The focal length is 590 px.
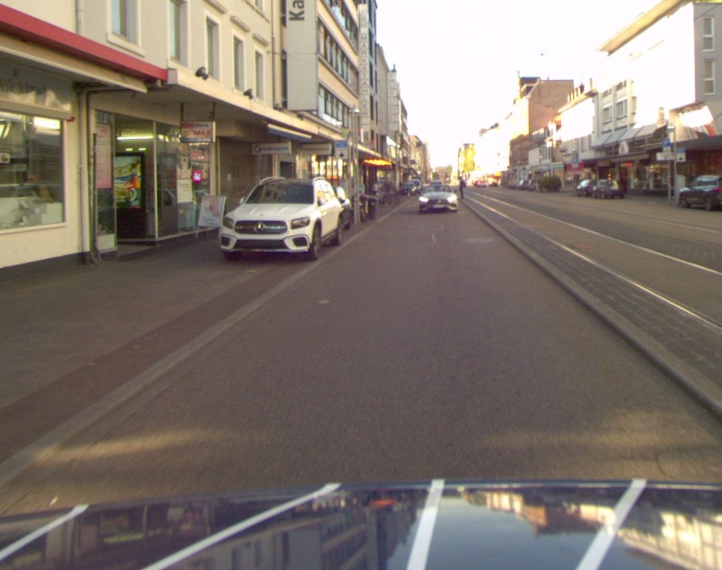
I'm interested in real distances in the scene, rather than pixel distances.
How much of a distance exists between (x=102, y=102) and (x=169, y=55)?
11.4 ft

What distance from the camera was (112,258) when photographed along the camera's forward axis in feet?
42.2

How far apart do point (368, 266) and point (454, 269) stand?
202cm

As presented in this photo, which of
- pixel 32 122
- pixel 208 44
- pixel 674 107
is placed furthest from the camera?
pixel 674 107

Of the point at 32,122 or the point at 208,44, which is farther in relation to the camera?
the point at 208,44

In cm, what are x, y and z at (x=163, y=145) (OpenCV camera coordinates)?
(-466, -341, 1467)

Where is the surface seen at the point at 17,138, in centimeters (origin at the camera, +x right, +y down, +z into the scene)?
(-610, -271, 1134)

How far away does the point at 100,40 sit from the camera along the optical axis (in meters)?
11.8

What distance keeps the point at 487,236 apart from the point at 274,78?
40.2 ft

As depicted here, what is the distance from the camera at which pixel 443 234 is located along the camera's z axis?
56.9 feet

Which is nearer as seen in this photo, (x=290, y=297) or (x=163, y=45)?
(x=290, y=297)

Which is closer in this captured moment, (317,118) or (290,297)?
(290,297)

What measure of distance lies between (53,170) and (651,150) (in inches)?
1524

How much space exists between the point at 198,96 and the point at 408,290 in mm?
6210

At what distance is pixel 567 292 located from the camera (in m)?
7.94

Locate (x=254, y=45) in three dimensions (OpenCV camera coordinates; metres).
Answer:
(-3.78, -8.64, 21.00)

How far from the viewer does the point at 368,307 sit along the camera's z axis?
8254mm

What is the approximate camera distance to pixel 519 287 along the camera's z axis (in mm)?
8818

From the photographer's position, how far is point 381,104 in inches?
2563

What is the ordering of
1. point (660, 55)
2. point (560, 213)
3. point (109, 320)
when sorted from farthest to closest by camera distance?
point (660, 55)
point (560, 213)
point (109, 320)

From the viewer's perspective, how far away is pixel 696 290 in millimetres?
7701

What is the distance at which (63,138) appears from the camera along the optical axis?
11.0 metres

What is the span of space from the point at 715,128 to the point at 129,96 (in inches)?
1460
